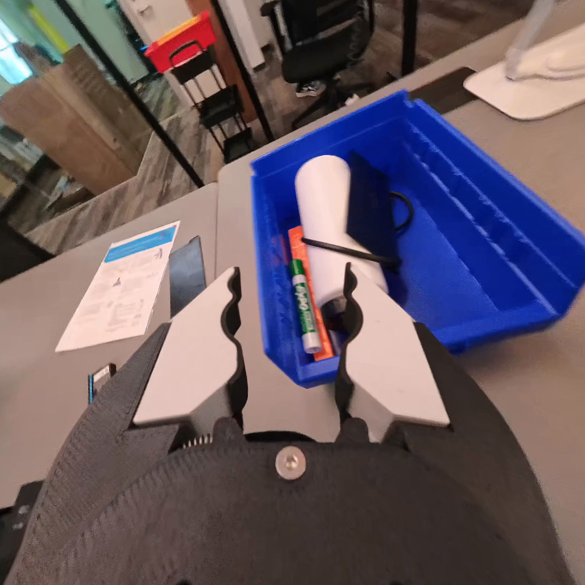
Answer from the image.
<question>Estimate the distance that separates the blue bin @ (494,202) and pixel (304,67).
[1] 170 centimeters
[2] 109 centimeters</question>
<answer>[1]</answer>
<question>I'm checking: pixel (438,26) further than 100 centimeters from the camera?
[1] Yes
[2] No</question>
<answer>[1]</answer>
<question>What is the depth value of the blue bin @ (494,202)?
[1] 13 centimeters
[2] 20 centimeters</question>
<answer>[2]</answer>
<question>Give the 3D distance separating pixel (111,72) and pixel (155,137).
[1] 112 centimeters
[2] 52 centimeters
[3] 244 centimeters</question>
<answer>[3]</answer>
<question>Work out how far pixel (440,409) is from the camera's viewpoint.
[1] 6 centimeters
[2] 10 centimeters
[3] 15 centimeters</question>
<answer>[1]</answer>
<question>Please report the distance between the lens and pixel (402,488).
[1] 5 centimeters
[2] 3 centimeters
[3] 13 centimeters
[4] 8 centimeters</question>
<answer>[1]</answer>
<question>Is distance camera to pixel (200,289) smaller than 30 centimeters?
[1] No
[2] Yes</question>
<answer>[1]</answer>
